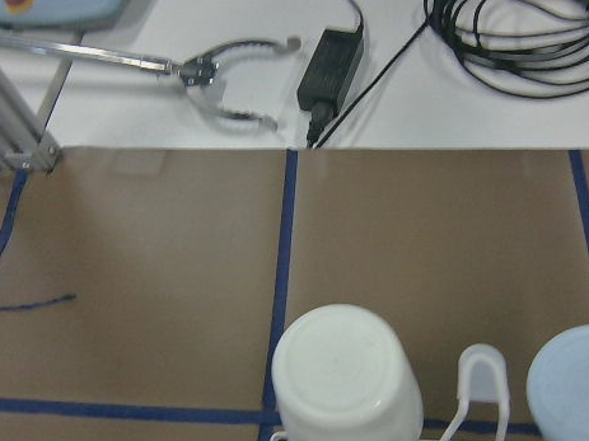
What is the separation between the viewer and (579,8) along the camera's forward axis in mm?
677

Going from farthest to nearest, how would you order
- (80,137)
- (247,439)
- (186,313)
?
(80,137) → (186,313) → (247,439)

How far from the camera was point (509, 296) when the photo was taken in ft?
1.387

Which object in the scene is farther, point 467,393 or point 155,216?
point 155,216

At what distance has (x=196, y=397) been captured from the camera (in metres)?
0.415

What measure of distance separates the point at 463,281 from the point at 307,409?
231mm

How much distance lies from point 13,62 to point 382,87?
451 mm

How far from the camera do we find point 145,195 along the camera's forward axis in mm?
517

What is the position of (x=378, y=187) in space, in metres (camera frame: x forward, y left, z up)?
(0.489, -0.070, 0.027)

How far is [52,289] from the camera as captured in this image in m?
0.480

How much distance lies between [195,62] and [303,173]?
0.827 ft

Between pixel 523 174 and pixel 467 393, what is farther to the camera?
pixel 523 174

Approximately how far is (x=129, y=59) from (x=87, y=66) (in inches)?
3.03

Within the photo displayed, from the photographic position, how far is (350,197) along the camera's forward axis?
48.8cm

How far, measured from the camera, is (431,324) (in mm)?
420

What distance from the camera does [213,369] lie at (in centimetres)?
42.5

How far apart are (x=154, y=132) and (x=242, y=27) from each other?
0.183 meters

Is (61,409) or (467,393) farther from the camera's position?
(61,409)

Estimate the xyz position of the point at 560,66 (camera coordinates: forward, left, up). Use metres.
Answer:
(0.629, -0.286, 0.166)

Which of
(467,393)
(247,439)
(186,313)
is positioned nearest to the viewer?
(467,393)

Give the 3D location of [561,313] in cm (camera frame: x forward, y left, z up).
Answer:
(41.1, -19.1, -6.6)

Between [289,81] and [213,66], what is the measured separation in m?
0.087

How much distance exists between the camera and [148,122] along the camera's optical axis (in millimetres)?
670
